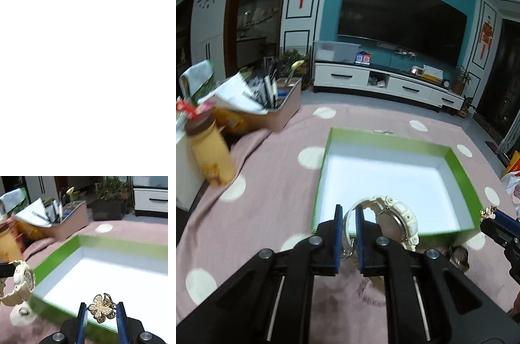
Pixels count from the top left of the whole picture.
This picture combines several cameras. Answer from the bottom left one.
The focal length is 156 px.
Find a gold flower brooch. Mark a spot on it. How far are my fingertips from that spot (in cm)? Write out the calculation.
Where the fingertips would meet: pixel (104, 310), depth ≈ 12.9 cm
Gold flower brooch: pixel (102, 309), depth ≈ 13.0 cm
Ahead = object depth - fingertip depth = 13.0 - 12.9 = 0.1 cm
Right of the fingertips ≈ -0.2 cm
Down from the fingertips ≈ -0.1 cm
Total distance = sqrt(ahead^2 + right^2 + down^2) = sqrt(0.1^2 + (-0.2)^2 + (-0.1)^2) = 0.2 cm
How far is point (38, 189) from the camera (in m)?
2.54
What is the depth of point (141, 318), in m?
0.25
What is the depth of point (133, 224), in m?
0.56
